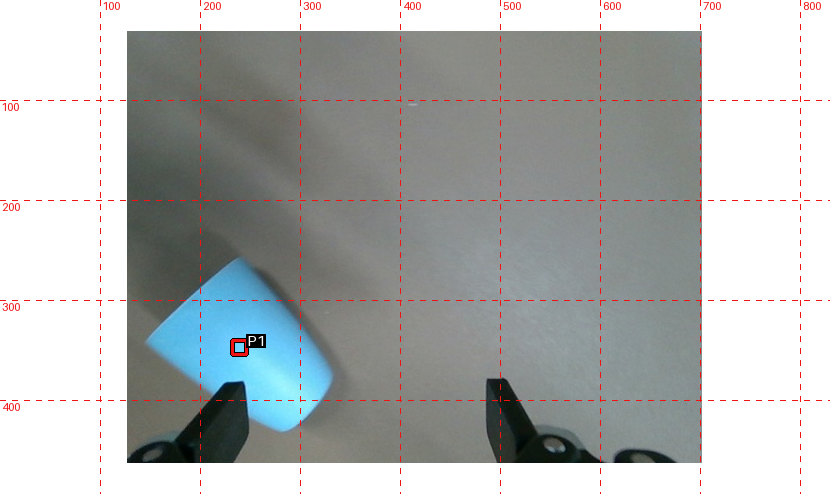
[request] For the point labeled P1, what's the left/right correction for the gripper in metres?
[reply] left by 0.082
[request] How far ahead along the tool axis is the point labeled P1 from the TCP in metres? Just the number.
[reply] 0.081
